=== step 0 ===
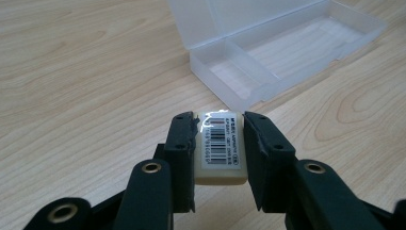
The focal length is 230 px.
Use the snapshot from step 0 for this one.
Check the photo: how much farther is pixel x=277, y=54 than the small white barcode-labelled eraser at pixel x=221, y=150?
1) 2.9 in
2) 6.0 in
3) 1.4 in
2
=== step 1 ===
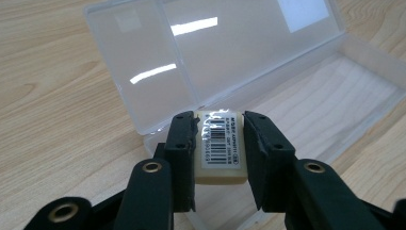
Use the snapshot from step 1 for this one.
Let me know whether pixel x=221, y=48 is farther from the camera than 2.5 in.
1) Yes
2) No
1
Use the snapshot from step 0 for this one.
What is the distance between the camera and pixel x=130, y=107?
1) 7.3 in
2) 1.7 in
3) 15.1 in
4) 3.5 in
1
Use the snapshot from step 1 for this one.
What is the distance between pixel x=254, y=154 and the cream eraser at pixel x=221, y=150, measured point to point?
0.5 in
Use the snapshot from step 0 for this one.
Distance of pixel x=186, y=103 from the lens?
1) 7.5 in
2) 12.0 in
1
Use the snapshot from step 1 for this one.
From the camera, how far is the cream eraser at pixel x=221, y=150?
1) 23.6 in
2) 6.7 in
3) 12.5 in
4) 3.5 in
4
